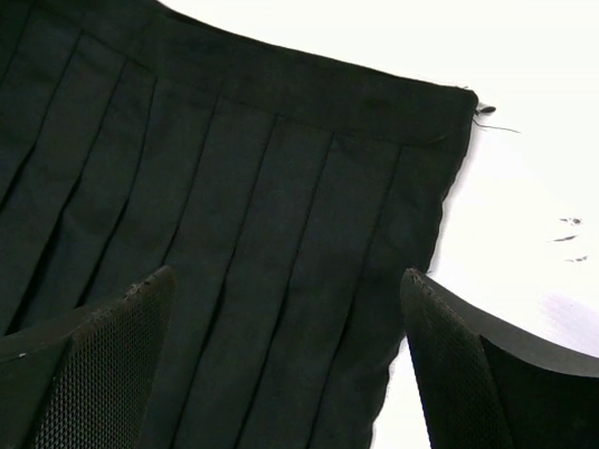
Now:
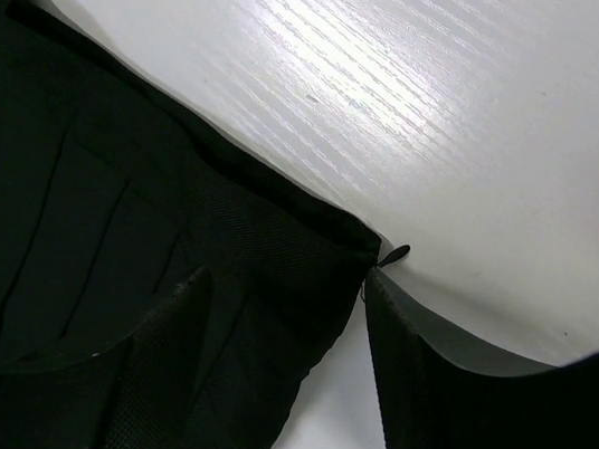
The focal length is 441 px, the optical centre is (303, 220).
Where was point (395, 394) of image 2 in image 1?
on the gripper
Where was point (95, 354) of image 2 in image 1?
on the gripper
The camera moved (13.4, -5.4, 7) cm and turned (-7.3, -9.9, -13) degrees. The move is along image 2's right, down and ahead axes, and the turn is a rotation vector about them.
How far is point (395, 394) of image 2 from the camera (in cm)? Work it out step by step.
Match in image 1: it moves with the camera, so can't triangulate
Estimated depth ≈ 9.9 cm
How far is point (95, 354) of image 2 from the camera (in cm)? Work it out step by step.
Match in image 1: it moves with the camera, so can't triangulate
Estimated depth ≈ 7.5 cm
